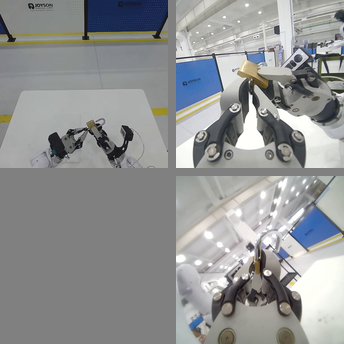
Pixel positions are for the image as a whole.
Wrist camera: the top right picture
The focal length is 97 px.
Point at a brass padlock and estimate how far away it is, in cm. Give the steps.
Location: (249, 71)
Opposite edges: (240, 66), (267, 80)
Size in the image = sqrt((267 - 240)^2 + (80 - 66)^2) = 30 px
Physical size: about 4.3 cm
Distance from the camera = focal length * physical size / size in the image = 97 * 4.3 / 30 = 13.9 cm
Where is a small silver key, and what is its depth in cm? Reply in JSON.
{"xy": [251, 83], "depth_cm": 13.3}
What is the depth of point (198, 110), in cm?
196.2
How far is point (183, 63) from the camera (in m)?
1.861
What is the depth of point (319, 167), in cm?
27.8
